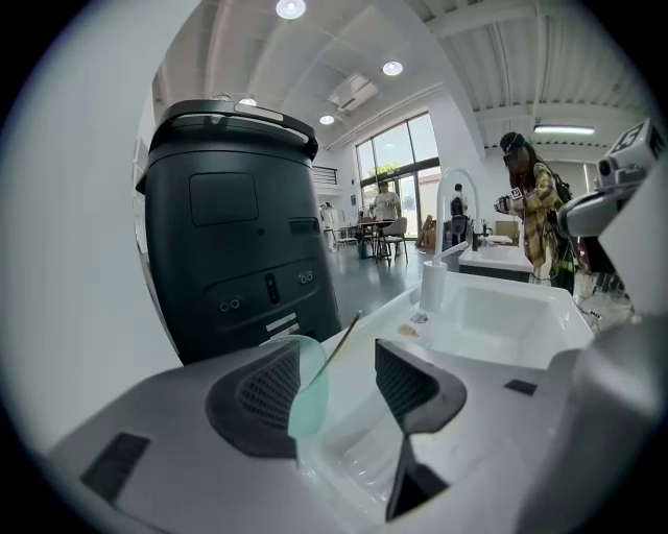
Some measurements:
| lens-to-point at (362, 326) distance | 0.3m |
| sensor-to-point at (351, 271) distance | 2.5m |
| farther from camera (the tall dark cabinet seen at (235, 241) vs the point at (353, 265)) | the point at (353, 265) |
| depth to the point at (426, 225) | 3.8m |
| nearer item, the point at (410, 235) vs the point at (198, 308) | the point at (198, 308) |
